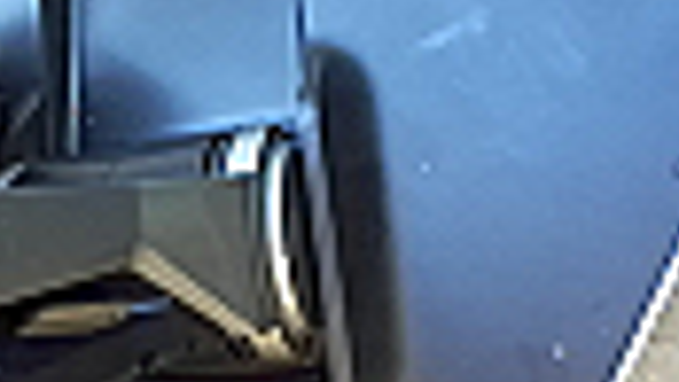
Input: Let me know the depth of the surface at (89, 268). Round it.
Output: Maybe 22 cm.
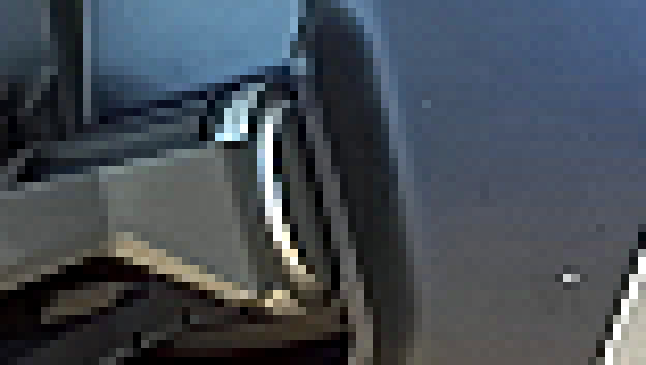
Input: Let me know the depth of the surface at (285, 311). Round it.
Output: Maybe 38 cm.
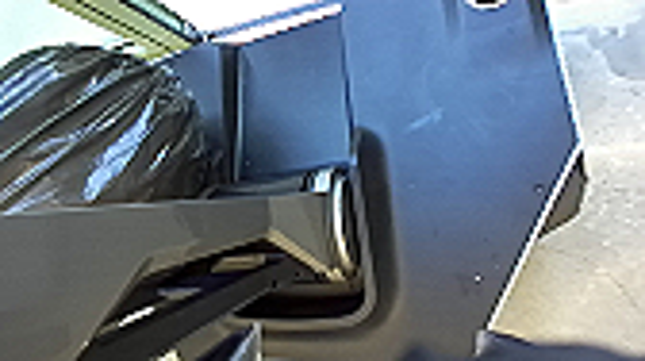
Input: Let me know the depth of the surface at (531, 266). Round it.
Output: Maybe 62 cm.
